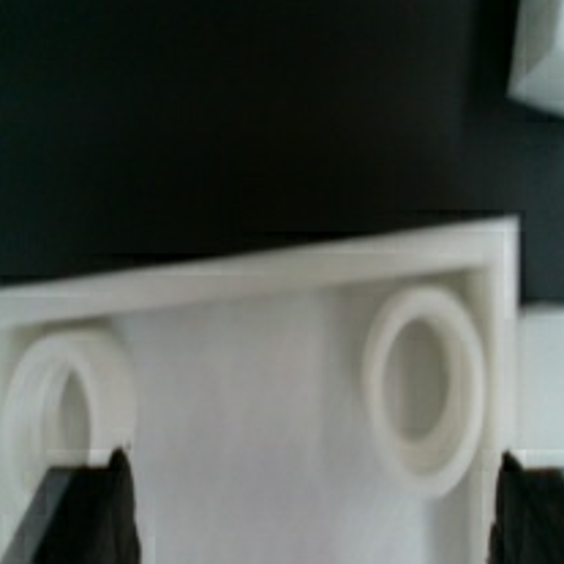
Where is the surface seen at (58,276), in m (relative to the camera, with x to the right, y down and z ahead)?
(-0.086, -0.001, 0.168)

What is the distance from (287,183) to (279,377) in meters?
0.04

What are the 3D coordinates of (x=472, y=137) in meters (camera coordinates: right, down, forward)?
(0.069, -0.029, 0.154)

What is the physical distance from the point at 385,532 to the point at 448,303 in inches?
2.03

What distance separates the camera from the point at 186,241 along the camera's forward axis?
16.3 centimetres

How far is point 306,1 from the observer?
0.16 metres

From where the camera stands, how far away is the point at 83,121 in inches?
6.60

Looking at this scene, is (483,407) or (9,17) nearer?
(483,407)

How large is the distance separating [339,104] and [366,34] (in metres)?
0.02

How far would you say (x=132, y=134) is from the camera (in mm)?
165

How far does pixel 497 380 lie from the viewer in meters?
0.15

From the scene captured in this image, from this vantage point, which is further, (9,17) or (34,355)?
(9,17)

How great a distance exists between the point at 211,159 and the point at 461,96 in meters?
0.09

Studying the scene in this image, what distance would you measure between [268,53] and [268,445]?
0.270 ft

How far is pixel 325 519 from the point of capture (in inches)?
6.21

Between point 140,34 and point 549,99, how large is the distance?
0.487 ft

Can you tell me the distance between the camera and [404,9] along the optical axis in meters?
0.16

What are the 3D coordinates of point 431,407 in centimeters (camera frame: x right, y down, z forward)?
(5.4, 2.5, 15.4)

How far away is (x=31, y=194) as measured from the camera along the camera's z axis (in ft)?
0.56

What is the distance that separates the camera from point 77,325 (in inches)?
6.33
